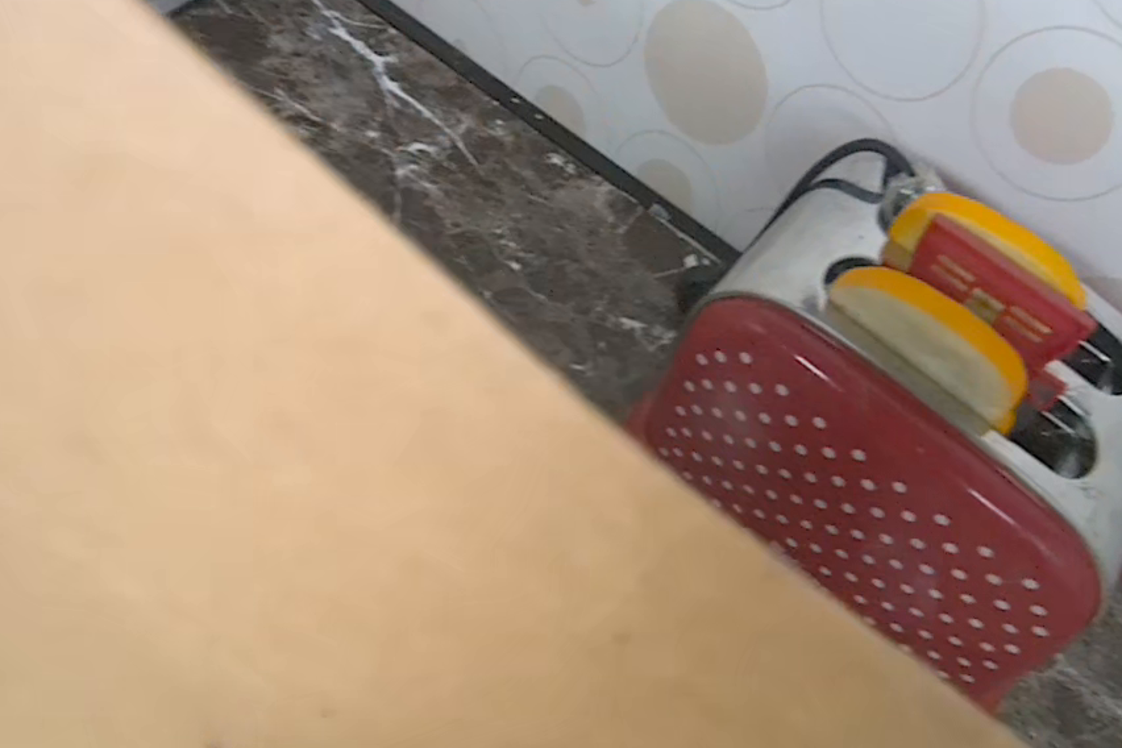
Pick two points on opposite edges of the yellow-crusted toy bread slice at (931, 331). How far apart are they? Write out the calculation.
Physical size ≈ 9.4 cm
Edge pixels: (850, 270), (1021, 399)
Size in the image = sqrt((1021 - 850)^2 + (399 - 270)^2) = 214 px
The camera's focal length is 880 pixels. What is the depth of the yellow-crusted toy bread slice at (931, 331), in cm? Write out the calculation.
Depth = focal length * physical size / size in the image = 880 * 9.4 / 214 = 38.7 cm
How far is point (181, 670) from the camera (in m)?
0.090
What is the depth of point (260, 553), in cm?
8.0
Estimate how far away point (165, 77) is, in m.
0.063
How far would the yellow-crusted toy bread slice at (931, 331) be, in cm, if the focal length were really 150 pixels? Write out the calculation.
Depth = focal length * physical size / size in the image = 150 * 9.4 / 214 = 6.6 cm
